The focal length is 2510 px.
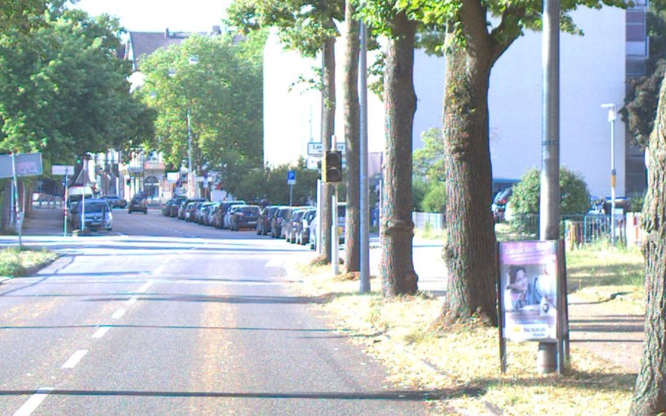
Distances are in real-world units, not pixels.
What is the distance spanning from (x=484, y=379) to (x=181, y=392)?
274 cm

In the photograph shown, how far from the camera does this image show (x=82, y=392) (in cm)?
2239

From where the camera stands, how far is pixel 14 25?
161 feet

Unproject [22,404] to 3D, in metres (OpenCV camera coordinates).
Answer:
(-2.56, 1.61, 20.58)

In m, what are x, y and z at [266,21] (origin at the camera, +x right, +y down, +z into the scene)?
(-1.73, -4.78, 64.76)

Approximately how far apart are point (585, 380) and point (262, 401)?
2.94 metres

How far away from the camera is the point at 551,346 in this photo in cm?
2228

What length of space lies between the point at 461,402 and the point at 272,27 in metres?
45.0

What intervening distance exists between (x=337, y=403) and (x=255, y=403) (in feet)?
2.30

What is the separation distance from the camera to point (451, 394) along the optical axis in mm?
22005

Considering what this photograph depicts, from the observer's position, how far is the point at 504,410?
64.5ft

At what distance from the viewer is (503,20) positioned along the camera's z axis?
27639 millimetres

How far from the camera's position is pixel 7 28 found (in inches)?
1928

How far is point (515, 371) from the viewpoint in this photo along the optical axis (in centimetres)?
2376

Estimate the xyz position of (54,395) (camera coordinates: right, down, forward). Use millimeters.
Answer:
(-2401, 1611, 21538)

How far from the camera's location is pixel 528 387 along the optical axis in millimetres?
21965
